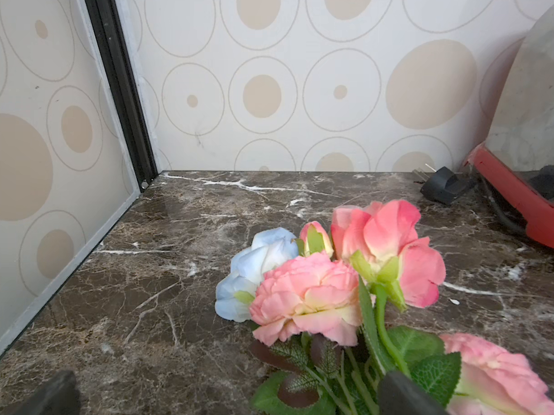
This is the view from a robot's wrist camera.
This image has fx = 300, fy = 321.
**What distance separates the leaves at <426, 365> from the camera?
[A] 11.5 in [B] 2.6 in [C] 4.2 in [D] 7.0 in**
D

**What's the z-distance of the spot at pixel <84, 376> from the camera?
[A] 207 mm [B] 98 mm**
A

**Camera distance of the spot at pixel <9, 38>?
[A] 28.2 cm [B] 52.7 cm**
A

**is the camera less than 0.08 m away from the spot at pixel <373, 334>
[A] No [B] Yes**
A

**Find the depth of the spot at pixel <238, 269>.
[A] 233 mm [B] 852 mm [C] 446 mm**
A

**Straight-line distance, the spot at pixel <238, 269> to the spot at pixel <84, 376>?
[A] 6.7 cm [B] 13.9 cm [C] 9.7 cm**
B

